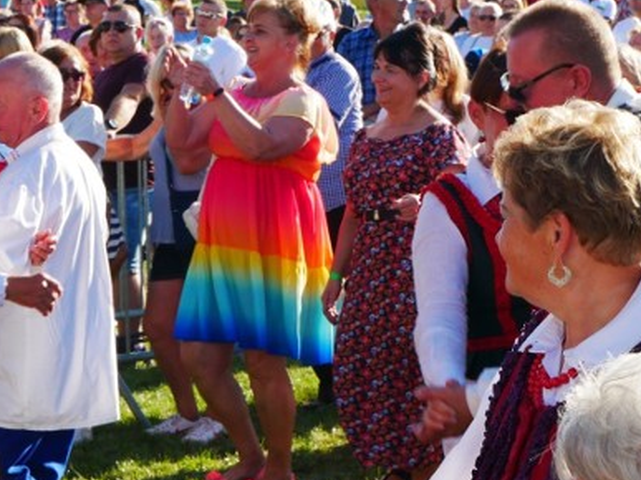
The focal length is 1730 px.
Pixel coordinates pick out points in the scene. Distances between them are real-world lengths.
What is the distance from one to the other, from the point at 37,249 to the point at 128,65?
4.39m

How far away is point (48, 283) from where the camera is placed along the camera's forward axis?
5.09 metres

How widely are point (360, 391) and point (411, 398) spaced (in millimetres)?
216

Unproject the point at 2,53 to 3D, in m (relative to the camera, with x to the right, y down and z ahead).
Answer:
(-1.56, -0.91, 8.42)

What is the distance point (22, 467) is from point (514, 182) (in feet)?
10.3

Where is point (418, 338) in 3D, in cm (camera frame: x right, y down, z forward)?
(24, 24, 423)

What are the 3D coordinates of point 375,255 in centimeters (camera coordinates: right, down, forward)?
(20, 6, 631)

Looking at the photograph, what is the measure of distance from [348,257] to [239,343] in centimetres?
58

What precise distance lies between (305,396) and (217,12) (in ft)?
17.2

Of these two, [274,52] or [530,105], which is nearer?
[530,105]

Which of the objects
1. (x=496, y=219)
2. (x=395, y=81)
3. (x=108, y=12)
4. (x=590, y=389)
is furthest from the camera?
(x=108, y=12)

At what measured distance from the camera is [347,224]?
21.8 ft

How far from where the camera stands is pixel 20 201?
5.54 m

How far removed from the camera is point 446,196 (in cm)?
461

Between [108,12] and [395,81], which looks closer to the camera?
[395,81]

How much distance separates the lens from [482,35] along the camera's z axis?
1500 cm

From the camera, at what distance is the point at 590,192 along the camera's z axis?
9.30ft

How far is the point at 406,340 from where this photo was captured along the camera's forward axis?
6.23m

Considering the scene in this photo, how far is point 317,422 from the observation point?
8.44 metres

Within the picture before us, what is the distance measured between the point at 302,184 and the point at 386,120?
2.22ft

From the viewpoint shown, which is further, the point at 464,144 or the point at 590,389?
the point at 464,144

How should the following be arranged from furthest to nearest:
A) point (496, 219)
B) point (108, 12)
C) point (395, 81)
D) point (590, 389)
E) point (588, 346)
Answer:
1. point (108, 12)
2. point (395, 81)
3. point (496, 219)
4. point (588, 346)
5. point (590, 389)

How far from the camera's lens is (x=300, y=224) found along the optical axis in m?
6.98
